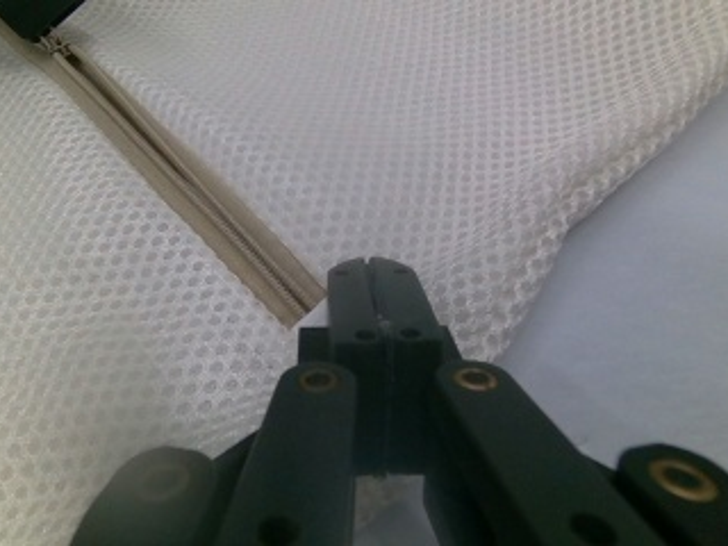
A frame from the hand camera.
| the spot at pixel (604, 237) distance from viewpoint | 13 centimeters. |
| the spot at pixel (565, 226) camera depth | 10 centimeters. |
| depth reading for the spot at pixel (629, 103) | 14 centimeters. |
| dist the spot at pixel (346, 319) to the spot at pixel (528, 428) | 3 centimeters. |
